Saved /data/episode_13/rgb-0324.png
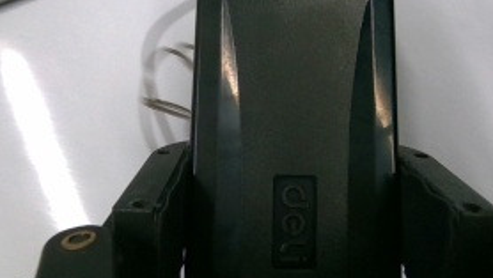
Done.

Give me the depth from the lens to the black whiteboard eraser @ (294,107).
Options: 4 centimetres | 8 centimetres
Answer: 8 centimetres
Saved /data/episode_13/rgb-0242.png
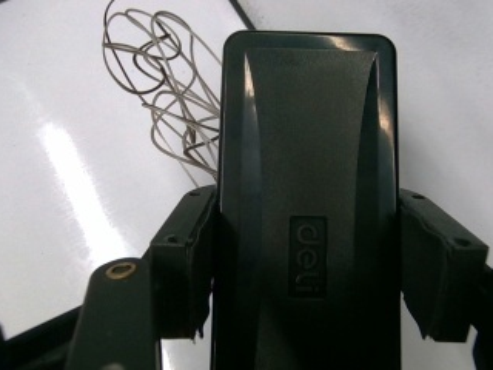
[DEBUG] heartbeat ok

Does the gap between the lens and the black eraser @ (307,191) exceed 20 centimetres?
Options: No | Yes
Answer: No
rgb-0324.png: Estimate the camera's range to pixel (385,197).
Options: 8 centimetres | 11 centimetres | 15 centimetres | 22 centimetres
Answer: 8 centimetres
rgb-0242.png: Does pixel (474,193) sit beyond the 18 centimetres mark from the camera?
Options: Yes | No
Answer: No
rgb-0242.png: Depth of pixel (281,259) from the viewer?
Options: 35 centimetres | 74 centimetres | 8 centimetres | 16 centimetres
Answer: 8 centimetres
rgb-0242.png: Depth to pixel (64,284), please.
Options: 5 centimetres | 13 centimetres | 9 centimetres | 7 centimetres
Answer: 13 centimetres
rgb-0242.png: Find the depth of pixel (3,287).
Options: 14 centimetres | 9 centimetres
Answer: 14 centimetres
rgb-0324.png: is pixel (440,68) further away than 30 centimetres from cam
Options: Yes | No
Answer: No
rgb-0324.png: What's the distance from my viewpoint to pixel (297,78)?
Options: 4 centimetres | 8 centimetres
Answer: 8 centimetres
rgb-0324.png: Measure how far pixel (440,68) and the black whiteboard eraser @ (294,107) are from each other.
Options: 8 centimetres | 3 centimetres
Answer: 8 centimetres
